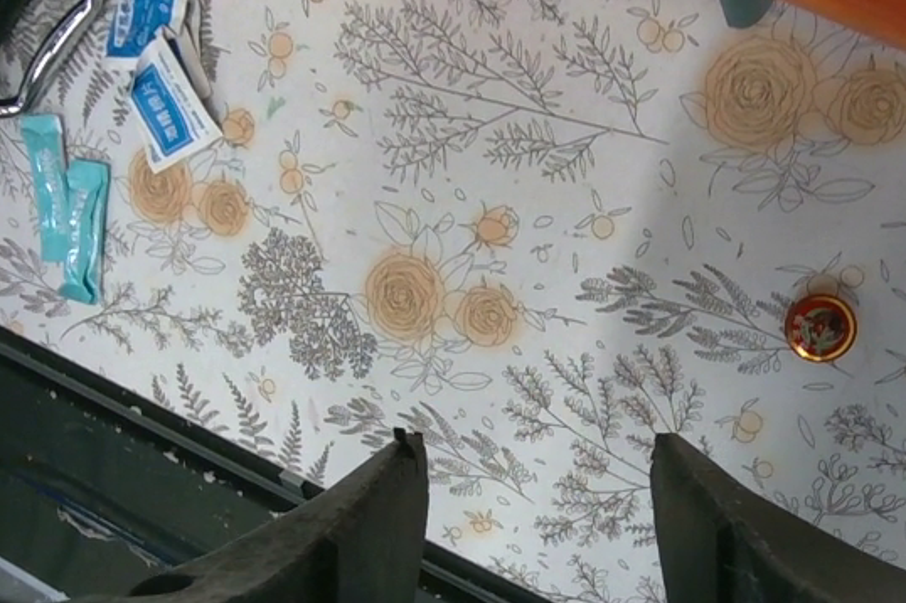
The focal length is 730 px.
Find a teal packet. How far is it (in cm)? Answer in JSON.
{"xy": [86, 170], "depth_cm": 37.5}
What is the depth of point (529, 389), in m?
0.322
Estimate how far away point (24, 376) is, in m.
0.419
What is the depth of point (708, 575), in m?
0.098
